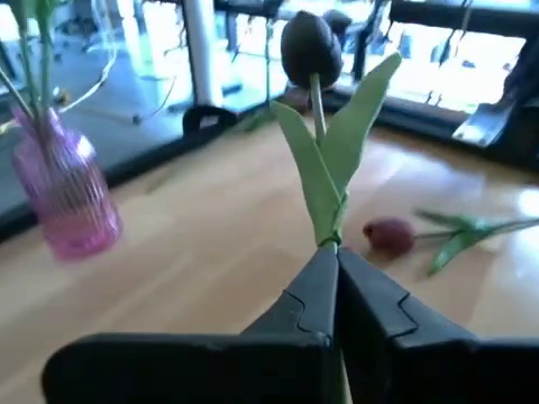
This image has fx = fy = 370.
Reading the photo left to right like a line of English text, do you come to the pink vase before or after the photo's centre?
A: before
B: after
Answer: A: before
For the longest reach from an image edge to the pink vase, should the arm enter from the right or left edge?
A: left
B: right
Answer: B: right
